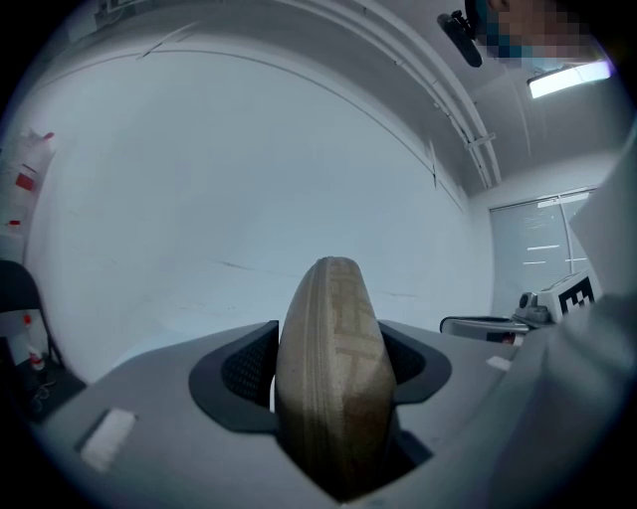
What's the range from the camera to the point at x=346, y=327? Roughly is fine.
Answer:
Around 8 cm
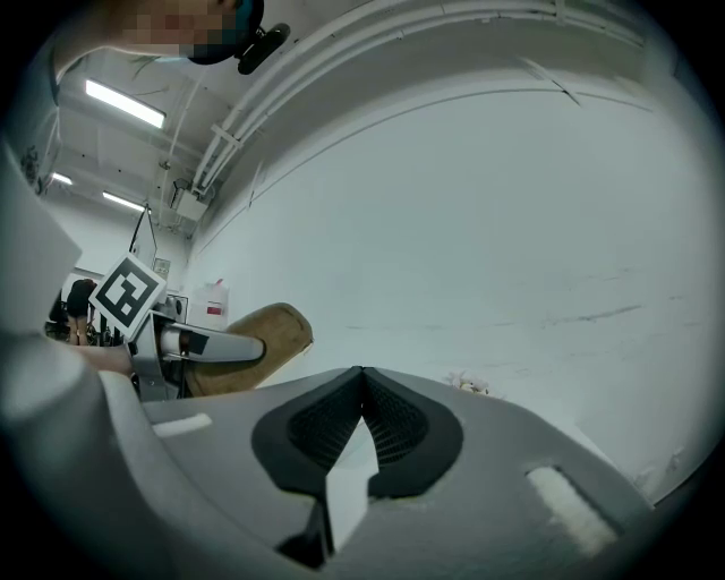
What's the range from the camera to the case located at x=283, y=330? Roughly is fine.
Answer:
Around 20 cm
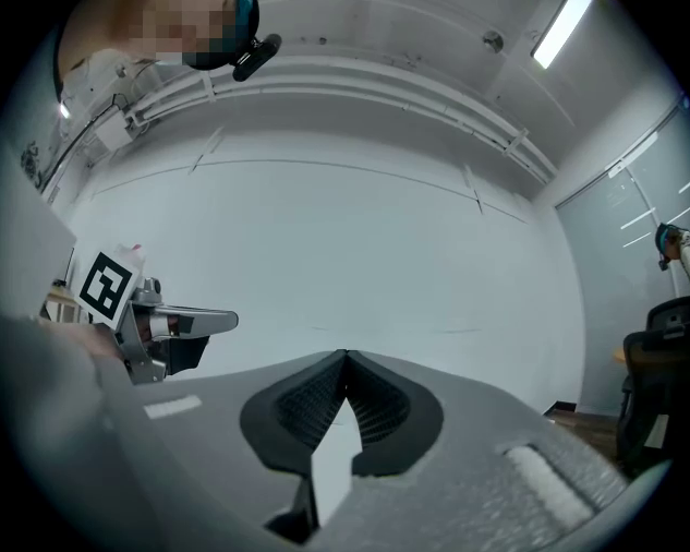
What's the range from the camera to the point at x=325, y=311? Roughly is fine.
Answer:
Around 78 cm
